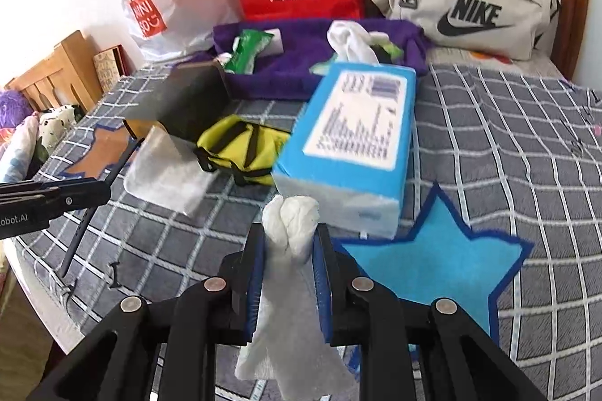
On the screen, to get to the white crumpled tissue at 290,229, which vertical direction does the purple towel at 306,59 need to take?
down
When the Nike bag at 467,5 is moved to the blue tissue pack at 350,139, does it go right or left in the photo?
left
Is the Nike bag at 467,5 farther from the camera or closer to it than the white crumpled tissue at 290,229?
farther
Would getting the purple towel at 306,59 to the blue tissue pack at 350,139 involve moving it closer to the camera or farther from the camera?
closer
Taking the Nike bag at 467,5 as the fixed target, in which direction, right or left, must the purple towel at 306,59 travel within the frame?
right
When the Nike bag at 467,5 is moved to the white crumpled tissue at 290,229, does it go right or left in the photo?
left
